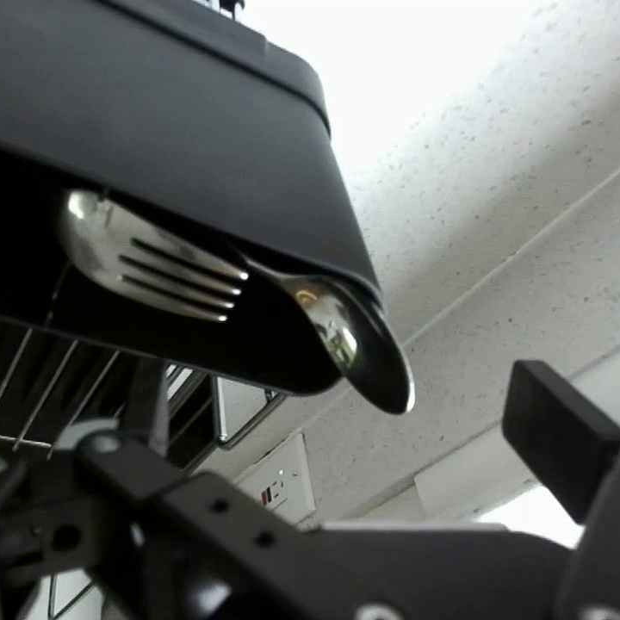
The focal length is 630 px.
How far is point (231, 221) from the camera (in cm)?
17.0
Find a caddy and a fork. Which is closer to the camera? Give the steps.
Caddy: at (178, 112), depth ≈ 19.6 cm
Fork: at (156, 257), depth ≈ 16.7 cm
Compare the depths: 16.7 < 19.6
Answer: fork
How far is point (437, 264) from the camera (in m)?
0.46
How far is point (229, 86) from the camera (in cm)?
22.6
